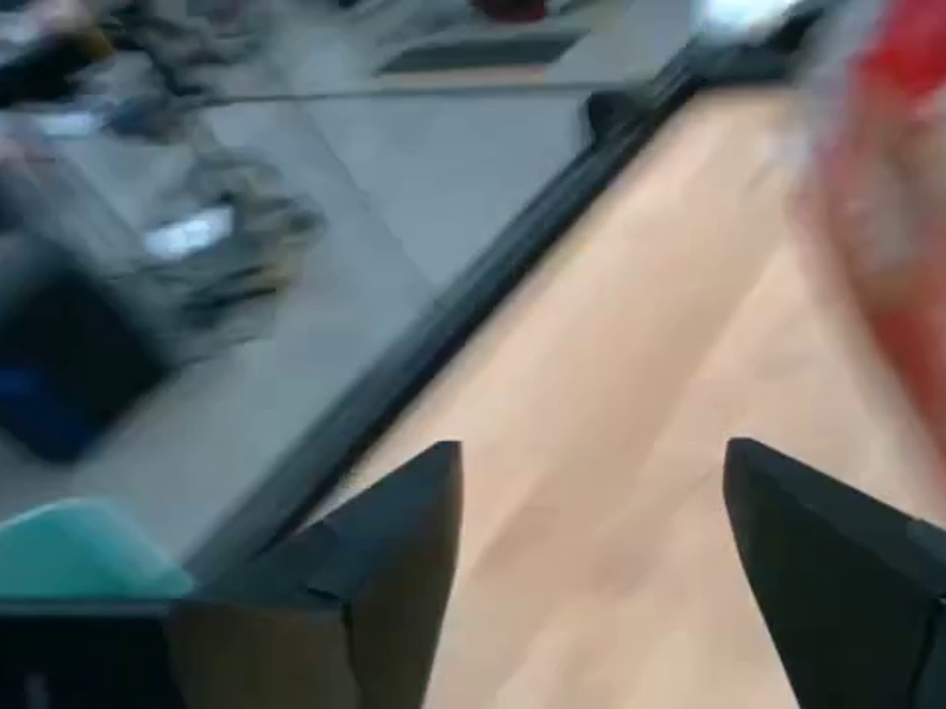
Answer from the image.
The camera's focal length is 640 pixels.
- Left/right offset of the red popcorn packet at <925, 71> with respect to the end effector?
[1] 3.4 in left
[2] 3.4 in right
- [2] 3.4 in right
- To point my fingers straight at the red popcorn packet at <925, 71>, up or down in my image?
[1] up
[2] down
- [1] up
- How far is it, along the gripper's heading, from the fingertips to the red popcorn packet at <925, 71>?
[1] 1.6 in
[2] 3.0 in
[3] 0.9 in
- [2] 3.0 in
